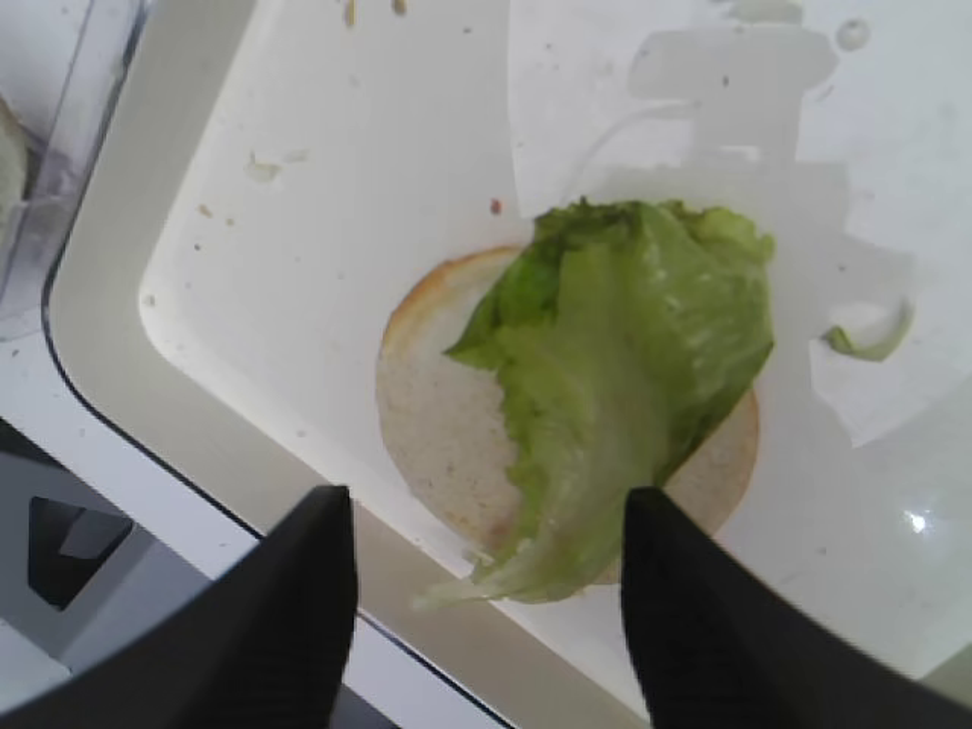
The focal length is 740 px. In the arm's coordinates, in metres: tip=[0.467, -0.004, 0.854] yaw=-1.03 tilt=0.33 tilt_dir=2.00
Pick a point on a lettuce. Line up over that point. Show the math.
Lettuce: at (629, 365)
Spot straight below the gripper: (561, 416)
Gap right in the image ≈ 0.014 m
Gap up in the image ≈ 0.016 m
Image right, in the arm's axes = (cos(yaw), sin(yaw)) = (cos(-1.03), sin(-1.03)) = (0.515, -0.857)
Image up, in the arm's axes = (-sin(yaw), cos(yaw)) = (0.857, 0.515)
Move = gap right * image right + gap up * image up = 0.014 * (0.515, -0.857) + 0.016 * (0.857, 0.515) = (0.021, -0.004) m
Target = tip + move = (0.467, -0.004) + (0.021, -0.004) = (0.488, -0.008) m
Distance to move = sqrt(0.021^2 + (-0.004)^2) = 0.021 m
Lined up before moving (within 0.02 m)? 0.021 >= 0.02, so no
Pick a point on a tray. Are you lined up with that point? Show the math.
Tray: at (167, 328)
Spot straight below the gripper: (561, 416)
Gap right in the image ≈ -0.127 m
Gap up in the image ≈ -0.001 m
Image right, in the arm's axes = (cos(yaw), sin(yaw)) = (cos(-1.03), sin(-1.03)) = (0.515, -0.857)
Image up, in the arm's axes = (-sin(yaw), cos(yaw)) = (0.857, 0.515)
Move = gap right * image right + gap up * image up = -0.127 * (0.515, -0.857) + (-0.001) * (0.857, 0.515) = (-0.066, 0.108) m
Target = tip + move = (0.467, -0.004) + (-0.066, 0.108) = (0.401, 0.104) m
Distance to move = sqrt((-0.066)^2 + 0.108^2) = 0.127 m
Lined up (within 0.02 m)? 0.127 >= 0.02, so no
